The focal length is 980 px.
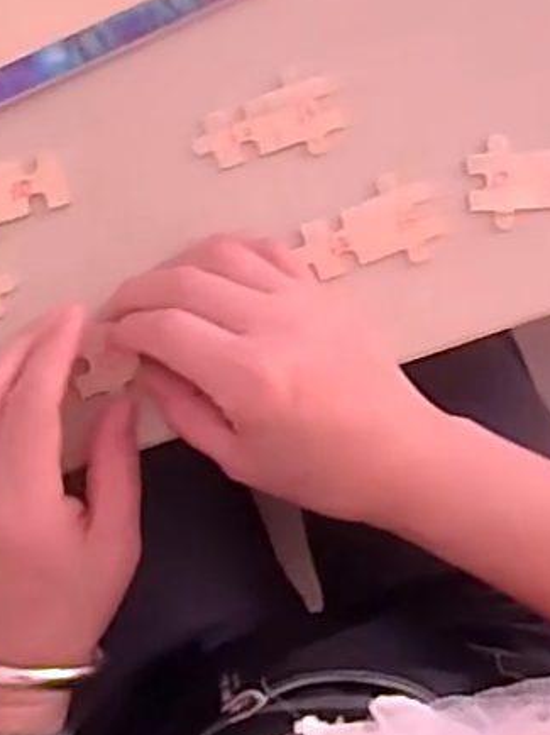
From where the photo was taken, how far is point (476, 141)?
1.317 feet

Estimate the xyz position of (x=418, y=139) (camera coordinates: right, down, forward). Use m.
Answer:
(0.060, -0.096, 0.402)

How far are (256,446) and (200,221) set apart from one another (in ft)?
0.347

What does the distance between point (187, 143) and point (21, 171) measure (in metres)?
0.069

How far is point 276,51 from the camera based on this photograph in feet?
1.312

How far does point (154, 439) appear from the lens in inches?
15.85

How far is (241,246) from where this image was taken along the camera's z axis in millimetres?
375

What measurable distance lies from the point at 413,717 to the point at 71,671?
0.477 feet

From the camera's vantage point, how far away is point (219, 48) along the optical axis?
39.9cm

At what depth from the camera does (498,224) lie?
1.318 feet

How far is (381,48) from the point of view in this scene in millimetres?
402

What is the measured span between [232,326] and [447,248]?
0.356ft

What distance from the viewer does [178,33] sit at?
399 millimetres

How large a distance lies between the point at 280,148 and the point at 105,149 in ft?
0.238

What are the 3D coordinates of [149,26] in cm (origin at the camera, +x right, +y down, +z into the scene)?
(-5.3, -14.4, 39.8)

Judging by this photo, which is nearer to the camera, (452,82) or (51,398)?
(51,398)

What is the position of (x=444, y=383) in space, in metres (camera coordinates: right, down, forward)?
(0.088, 0.007, 0.514)

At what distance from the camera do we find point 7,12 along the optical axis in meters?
0.394

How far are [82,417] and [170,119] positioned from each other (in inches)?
5.02
